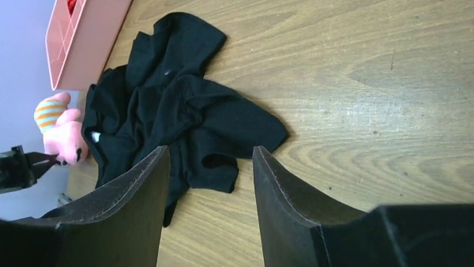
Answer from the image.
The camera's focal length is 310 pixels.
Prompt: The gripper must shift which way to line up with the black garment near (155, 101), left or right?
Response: left

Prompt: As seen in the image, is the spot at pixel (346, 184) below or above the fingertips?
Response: below

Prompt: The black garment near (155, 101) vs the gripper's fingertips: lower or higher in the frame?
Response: higher

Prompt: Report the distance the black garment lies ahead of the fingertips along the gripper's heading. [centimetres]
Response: 21

